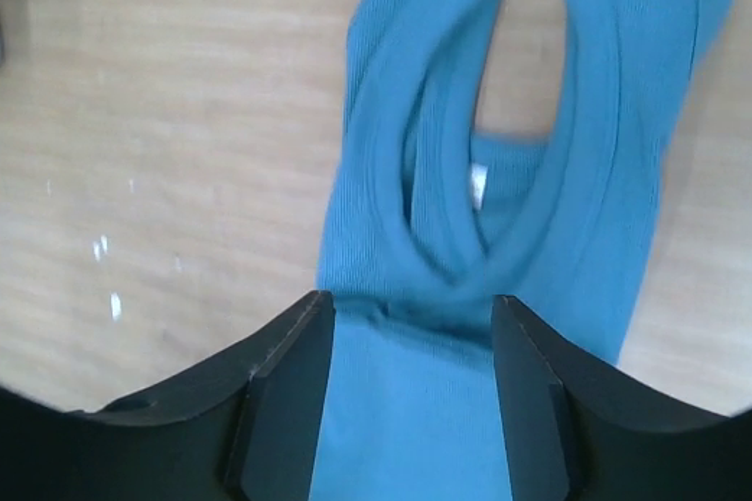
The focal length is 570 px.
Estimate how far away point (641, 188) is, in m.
0.23
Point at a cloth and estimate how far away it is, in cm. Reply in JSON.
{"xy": [412, 485], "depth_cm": 30.7}
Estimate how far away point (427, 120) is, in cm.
27.2
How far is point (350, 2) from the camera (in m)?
0.29
